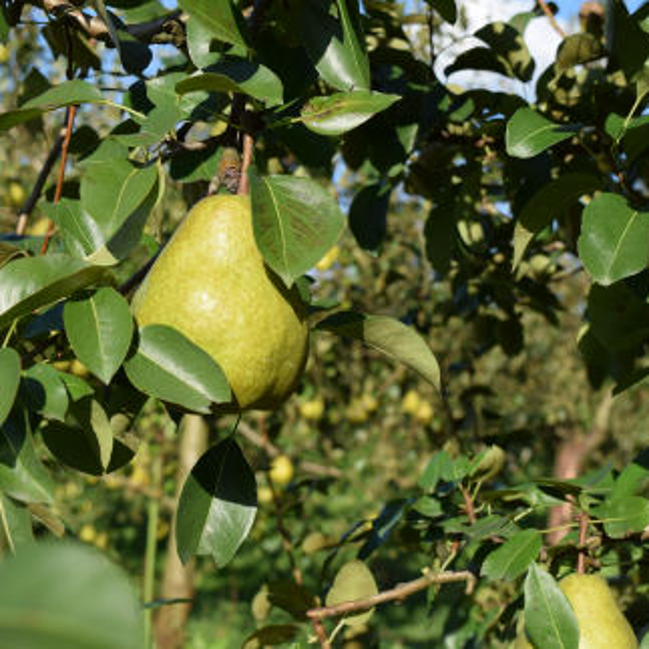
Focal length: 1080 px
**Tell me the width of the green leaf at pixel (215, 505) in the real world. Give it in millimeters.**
~34 mm

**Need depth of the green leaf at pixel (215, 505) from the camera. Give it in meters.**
~0.472 m

